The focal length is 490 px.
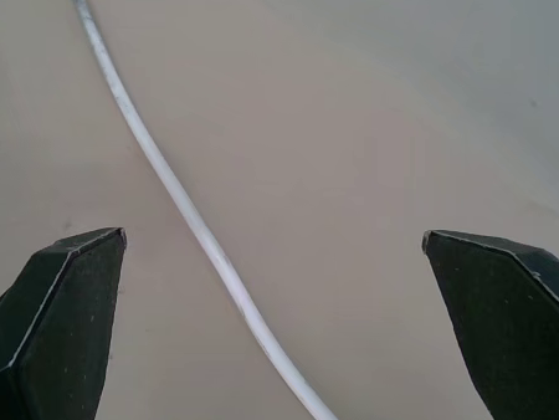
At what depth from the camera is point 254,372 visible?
0.598 ft

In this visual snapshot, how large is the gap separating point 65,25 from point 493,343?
0.746 feet

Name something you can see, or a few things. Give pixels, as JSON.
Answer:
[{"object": "thin white cable", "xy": [172, 184]}]

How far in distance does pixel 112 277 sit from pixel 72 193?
10.8 cm

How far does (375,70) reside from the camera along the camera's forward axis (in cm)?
34.6

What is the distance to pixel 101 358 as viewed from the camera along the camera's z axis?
0.085m

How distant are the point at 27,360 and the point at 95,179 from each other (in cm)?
14.7

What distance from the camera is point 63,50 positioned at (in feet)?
0.717

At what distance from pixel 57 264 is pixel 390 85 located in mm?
310

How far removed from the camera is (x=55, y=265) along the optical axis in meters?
0.072

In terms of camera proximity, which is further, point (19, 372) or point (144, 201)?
point (144, 201)

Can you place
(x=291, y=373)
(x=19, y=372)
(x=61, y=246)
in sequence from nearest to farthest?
(x=19, y=372) < (x=61, y=246) < (x=291, y=373)

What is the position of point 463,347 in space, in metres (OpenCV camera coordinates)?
(0.033, 0.025, 0.093)

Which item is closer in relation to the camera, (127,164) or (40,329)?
(40,329)

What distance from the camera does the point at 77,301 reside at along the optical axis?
7.3 cm

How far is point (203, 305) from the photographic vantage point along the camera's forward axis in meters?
0.188

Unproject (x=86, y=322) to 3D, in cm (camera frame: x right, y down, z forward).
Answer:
(-3.1, 1.8, 7.7)

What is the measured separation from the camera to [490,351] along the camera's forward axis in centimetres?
8.4
